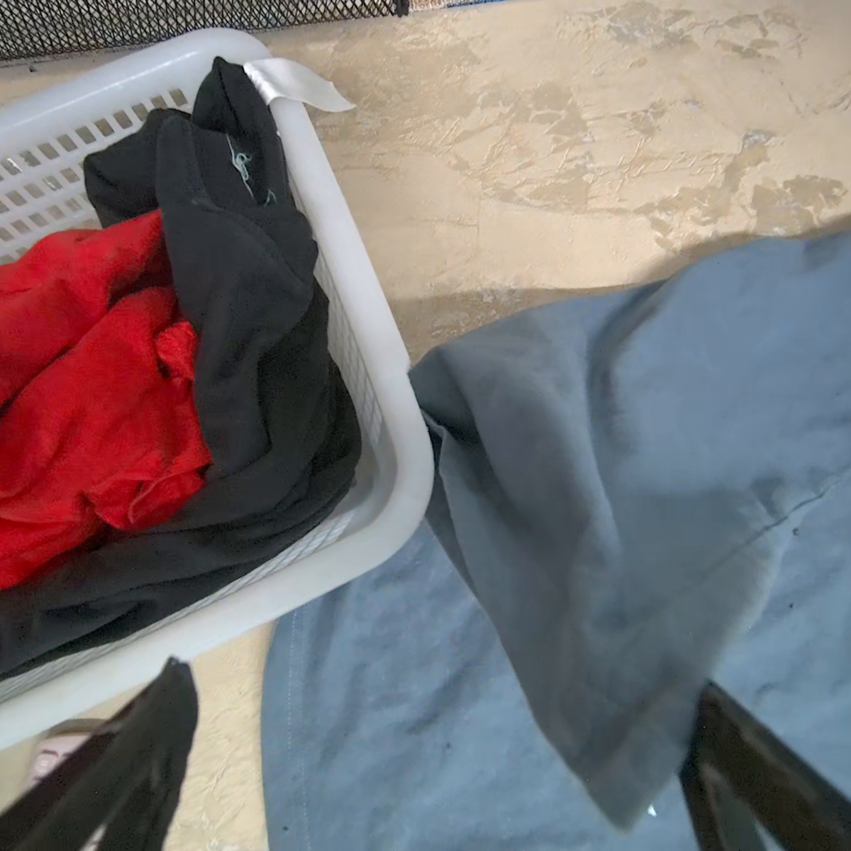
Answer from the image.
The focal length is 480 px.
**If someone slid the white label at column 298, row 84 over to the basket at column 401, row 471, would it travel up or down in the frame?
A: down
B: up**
A: down

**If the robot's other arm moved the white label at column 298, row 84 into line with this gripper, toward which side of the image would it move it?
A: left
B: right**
B: right

